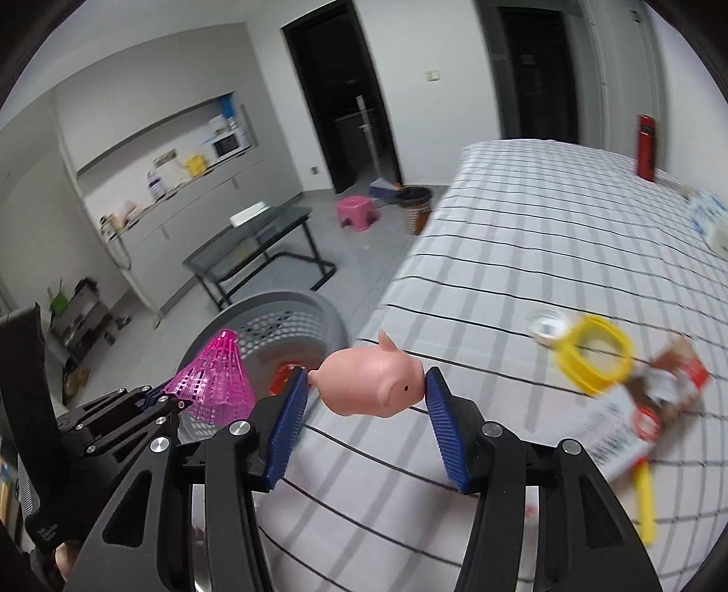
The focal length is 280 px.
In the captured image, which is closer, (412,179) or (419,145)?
(419,145)

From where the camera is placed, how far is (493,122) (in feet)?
5.173

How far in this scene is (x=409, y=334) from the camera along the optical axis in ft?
0.815

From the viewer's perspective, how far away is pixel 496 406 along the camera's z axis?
7.00 inches

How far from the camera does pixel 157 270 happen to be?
1804 millimetres

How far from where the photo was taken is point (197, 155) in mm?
1962

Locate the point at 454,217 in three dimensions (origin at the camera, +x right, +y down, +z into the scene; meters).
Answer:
(0.130, -0.138, 0.383)

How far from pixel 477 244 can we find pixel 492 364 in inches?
6.93

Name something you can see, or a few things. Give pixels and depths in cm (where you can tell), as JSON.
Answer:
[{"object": "red box", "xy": [636, 424]}, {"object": "red bottle", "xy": [645, 146]}, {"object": "pink toy pig", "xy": [372, 383], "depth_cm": 10.6}, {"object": "checked table", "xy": [523, 237], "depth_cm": 31.3}, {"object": "shuttlecock", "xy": [214, 383], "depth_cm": 15.4}, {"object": "white cap", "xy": [545, 326], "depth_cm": 21.2}]

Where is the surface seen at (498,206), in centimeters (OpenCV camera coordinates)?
(20.9, -16.3, 38.3)

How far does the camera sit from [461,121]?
1697mm

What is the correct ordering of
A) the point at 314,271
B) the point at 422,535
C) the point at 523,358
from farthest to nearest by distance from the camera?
the point at 314,271 > the point at 523,358 > the point at 422,535

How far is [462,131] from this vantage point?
176.3cm

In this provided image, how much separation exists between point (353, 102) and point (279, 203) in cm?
146.8

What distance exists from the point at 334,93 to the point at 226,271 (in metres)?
2.489

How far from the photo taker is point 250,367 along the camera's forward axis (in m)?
0.445

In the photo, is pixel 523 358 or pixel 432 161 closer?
pixel 523 358

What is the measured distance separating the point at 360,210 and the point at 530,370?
6.307 ft
